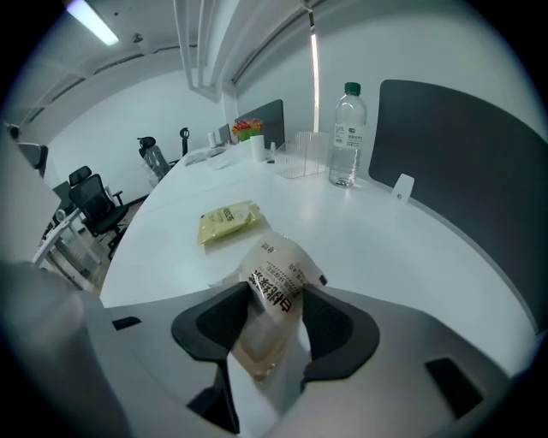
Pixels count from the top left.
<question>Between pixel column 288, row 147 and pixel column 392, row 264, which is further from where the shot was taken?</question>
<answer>pixel column 288, row 147</answer>
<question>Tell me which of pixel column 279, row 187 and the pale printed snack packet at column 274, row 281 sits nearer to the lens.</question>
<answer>the pale printed snack packet at column 274, row 281</answer>
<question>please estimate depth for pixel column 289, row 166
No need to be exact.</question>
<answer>0.31 metres</answer>
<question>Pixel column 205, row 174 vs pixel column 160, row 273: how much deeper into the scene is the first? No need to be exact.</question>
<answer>0.30 metres</answer>
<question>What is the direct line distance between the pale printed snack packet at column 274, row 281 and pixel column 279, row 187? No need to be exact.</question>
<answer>0.22 metres</answer>
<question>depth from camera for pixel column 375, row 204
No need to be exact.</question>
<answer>0.21 metres</answer>
